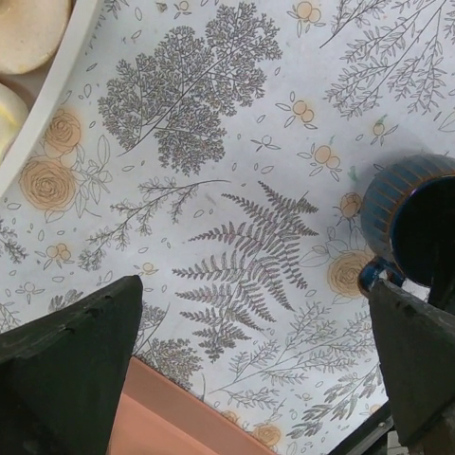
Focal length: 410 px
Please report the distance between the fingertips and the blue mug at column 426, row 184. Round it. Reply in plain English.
The gap is 0.14 m.
